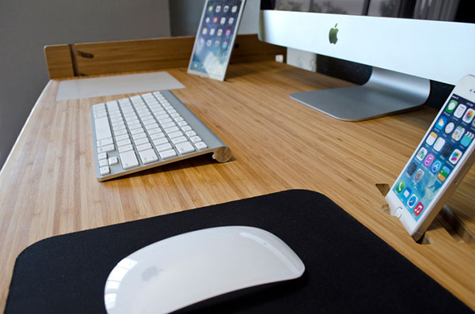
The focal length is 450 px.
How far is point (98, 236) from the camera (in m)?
0.31
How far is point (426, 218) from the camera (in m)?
0.31
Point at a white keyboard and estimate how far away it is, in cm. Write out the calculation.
Pixel: (148, 135)
Edge pixels: (93, 135), (221, 140)
Size in the image = sqrt((221 - 93)^2 + (140 - 135)^2) = 128 px
Actual size: about 12.3 cm
Distance = focal length * actual size / size in the image = 450 * 12.3 / 128 = 43.2 cm
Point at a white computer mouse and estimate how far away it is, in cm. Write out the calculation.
Pixel: (198, 269)
Edge pixels: (104, 289), (291, 250)
Size in the image = sqrt((291 - 104)^2 + (289 - 250)^2) = 191 px
Actual size: about 11.4 cm
Distance = focal length * actual size / size in the image = 450 * 11.4 / 191 = 26.9 cm
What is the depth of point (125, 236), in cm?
31.1
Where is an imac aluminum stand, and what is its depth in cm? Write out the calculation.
Pixel: (370, 97)
Edge pixels: (290, 97), (430, 88)
Size in the image = sqrt((430 - 290)^2 + (97 - 88)^2) = 140 px
Actual size: about 16.9 cm
Distance = focal length * actual size / size in the image = 450 * 16.9 / 140 = 54.3 cm
